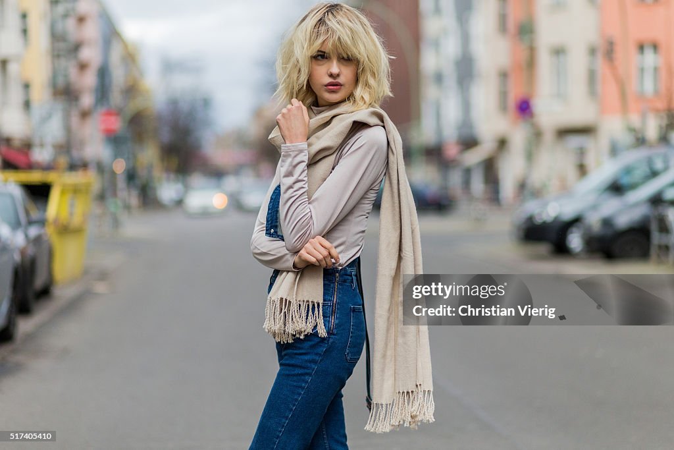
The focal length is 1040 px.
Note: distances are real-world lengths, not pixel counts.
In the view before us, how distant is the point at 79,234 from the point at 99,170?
37.1m

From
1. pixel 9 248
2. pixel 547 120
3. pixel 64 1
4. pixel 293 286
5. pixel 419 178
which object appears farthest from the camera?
pixel 419 178

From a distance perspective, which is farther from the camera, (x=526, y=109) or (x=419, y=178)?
(x=419, y=178)

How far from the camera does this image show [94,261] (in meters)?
19.5

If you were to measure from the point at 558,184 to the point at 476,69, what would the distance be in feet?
56.2

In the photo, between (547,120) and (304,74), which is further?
(547,120)

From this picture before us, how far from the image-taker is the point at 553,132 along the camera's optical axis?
147 ft

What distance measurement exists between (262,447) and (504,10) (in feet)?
164

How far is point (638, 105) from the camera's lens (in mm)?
37062

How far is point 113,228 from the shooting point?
1166 inches

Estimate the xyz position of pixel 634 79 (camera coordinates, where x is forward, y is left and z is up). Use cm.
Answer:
(3744, -1074, 524)

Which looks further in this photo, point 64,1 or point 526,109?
point 64,1

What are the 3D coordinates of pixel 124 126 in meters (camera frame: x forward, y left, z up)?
(51.50, 10.56, 4.90)

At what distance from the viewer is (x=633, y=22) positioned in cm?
3588

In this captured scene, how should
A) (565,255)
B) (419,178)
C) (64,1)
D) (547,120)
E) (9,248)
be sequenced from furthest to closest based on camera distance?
(419,178) > (547,120) > (64,1) > (565,255) > (9,248)

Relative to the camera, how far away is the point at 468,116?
59.5 metres

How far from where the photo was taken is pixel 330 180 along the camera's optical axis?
2.74m

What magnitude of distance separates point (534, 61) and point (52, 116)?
29.9 m

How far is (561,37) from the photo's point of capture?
140ft

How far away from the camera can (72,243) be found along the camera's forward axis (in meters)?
15.3

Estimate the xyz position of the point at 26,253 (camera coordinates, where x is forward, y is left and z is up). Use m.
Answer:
(10.82, 3.23, -0.30)

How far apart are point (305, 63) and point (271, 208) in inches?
16.2

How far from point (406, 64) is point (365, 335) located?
2913 inches
